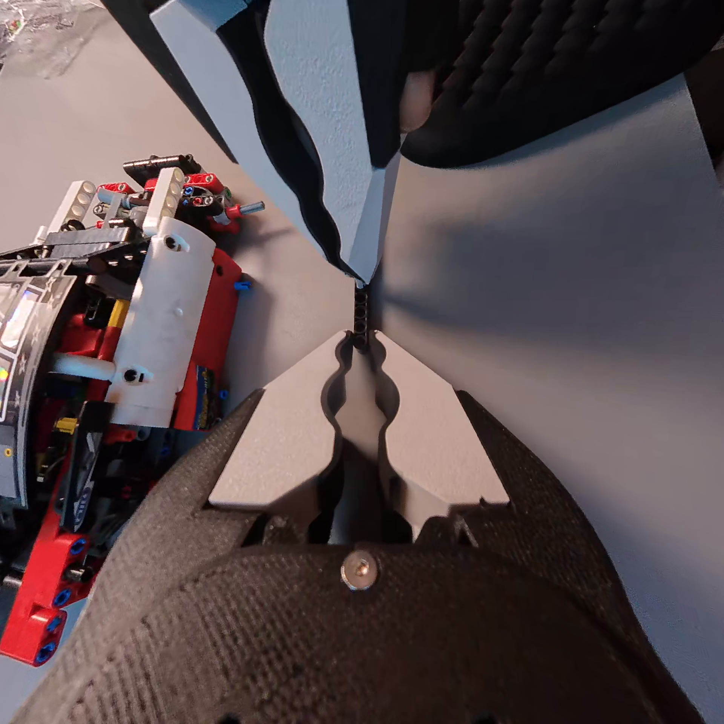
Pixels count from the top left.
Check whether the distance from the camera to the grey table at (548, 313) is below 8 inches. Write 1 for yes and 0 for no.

1

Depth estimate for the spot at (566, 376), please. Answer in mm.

Roughly 133 millimeters

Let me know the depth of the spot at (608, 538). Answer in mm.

Roughly 115 millimeters

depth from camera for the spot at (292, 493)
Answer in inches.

Roughly 2.6 inches

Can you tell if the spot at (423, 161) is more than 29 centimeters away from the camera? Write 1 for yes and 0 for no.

0

